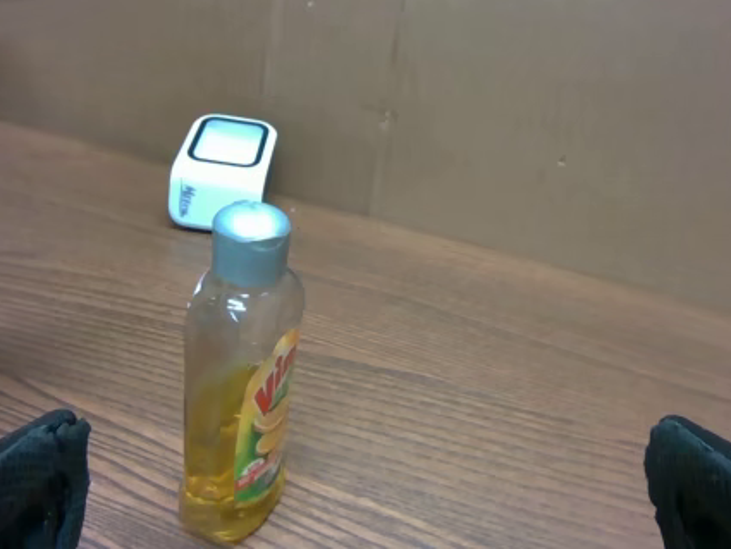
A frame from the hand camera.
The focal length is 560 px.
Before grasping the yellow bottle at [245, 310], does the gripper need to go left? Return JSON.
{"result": true}
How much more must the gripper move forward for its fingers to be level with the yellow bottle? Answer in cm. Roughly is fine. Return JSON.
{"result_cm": 12}
